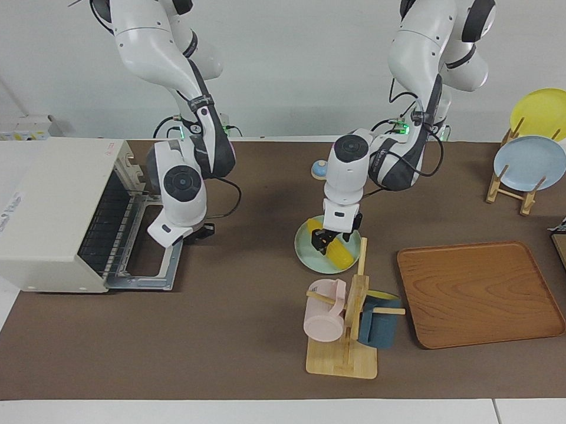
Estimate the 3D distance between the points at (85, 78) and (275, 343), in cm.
158.8
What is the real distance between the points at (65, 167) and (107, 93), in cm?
107.6
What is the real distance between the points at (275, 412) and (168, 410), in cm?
22.5
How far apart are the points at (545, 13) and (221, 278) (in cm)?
169.6
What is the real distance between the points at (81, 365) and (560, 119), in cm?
144.5
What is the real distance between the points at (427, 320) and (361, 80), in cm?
127.4
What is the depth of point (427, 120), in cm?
76.0
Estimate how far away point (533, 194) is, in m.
1.089
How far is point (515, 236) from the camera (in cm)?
103.7
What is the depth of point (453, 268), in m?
0.965
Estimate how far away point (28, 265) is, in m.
0.759
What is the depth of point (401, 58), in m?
0.763
